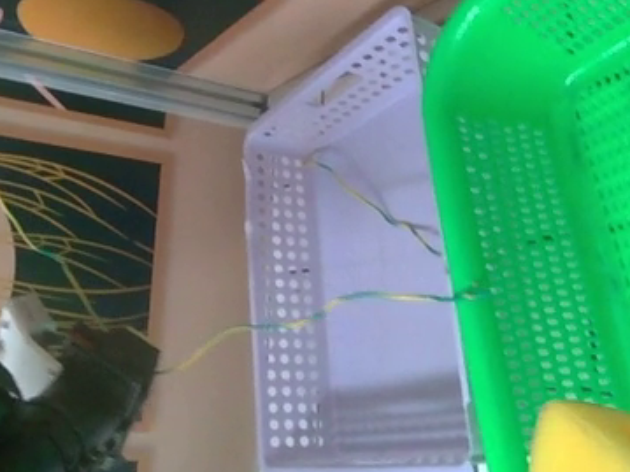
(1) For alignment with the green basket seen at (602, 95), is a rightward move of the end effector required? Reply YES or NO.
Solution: YES
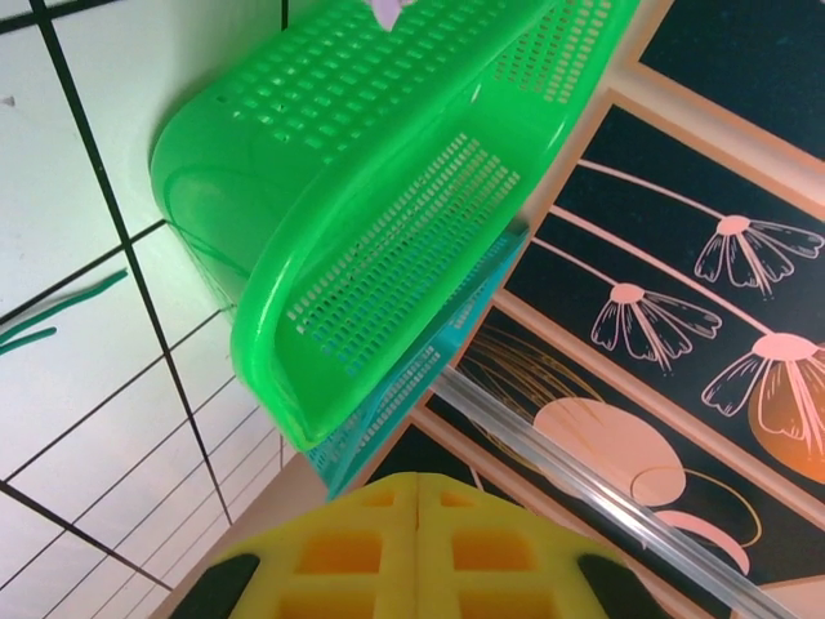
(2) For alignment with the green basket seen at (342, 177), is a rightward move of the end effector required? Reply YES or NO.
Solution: NO
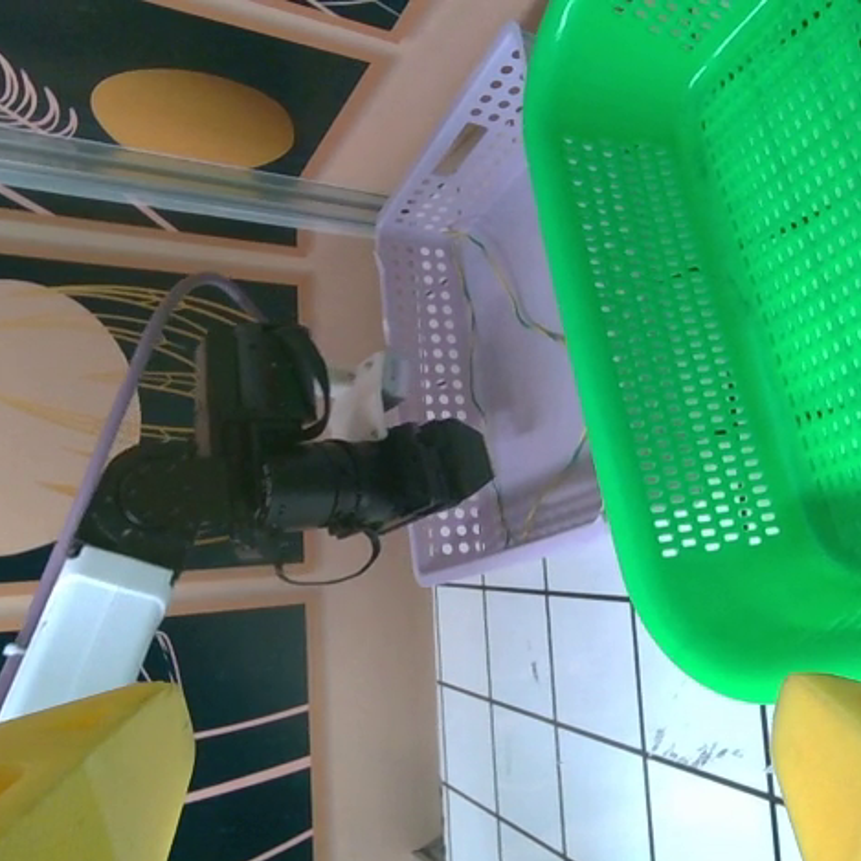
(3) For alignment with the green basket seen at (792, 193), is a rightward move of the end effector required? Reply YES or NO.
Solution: YES
